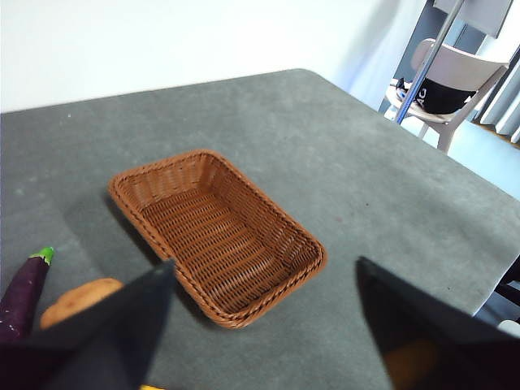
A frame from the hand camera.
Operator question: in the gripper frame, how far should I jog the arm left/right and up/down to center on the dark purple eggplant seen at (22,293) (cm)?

To line the gripper up with the dark purple eggplant seen at (22,293) in its own frame, it should move 26.7cm left and 17.1cm down.

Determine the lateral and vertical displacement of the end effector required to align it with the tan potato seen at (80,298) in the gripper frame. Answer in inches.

In the tool frame, pointing the fingers straight at the tan potato seen at (80,298) calls for a shift of 7.8in left and 6.7in down.

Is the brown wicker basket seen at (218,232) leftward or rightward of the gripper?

Compared with the jaws, the brown wicker basket seen at (218,232) is off to the left.

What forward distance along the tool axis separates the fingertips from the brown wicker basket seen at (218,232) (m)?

The gripper's remaining advance to be level with the brown wicker basket seen at (218,232) is 0.401m.

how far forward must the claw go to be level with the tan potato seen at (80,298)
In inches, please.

Measured along the approach axis, the fingertips are short of the tan potato seen at (80,298) by 8.5in.

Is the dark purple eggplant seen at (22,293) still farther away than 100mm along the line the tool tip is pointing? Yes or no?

Yes.

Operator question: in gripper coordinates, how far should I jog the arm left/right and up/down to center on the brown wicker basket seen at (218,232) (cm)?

The alignment correction needed for the brown wicker basket seen at (218,232) in the gripper's own frame is 7.5cm left and 18.3cm down.

